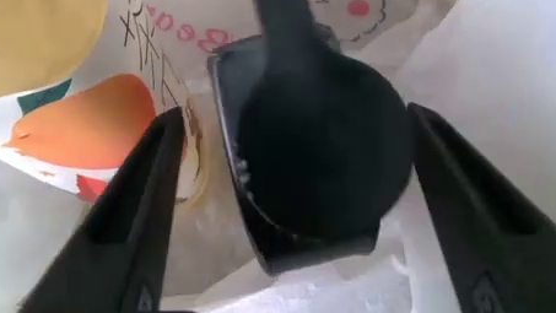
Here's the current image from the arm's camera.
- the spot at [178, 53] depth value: 22.1 centimeters
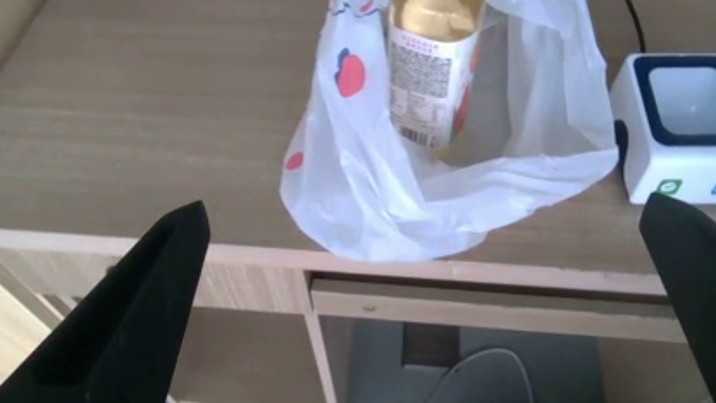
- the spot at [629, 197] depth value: 45.6 centimeters
